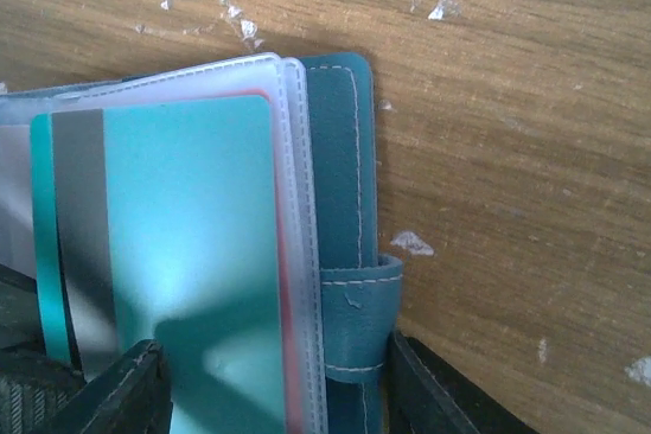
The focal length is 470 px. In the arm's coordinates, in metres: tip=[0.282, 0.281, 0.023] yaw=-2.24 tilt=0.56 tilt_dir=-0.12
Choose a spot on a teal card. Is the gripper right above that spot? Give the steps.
Teal card: at (192, 228)
Going straight down, the gripper lands at: (278, 365)
Gap right in the picture ≈ -0.014 m
Gap up in the picture ≈ 0.029 m
Picture right, in the arm's axes = (cos(yaw), sin(yaw)) = (cos(-2.24), sin(-2.24)) = (-0.620, -0.784)
Picture up, in the arm's axes = (-sin(yaw), cos(yaw)) = (0.784, -0.620)
Move = gap right * picture right + gap up * picture up = -0.014 * (-0.620, -0.784) + 0.029 * (0.784, -0.620) = (0.031, -0.007) m
Target = tip + move = (0.282, 0.281) + (0.031, -0.007) = (0.313, 0.274) m
Length of the move = sqrt(0.031^2 + (-0.007)^2) = 0.032 m
Lined up (within 0.02 m)? 0.032 >= 0.02, so no
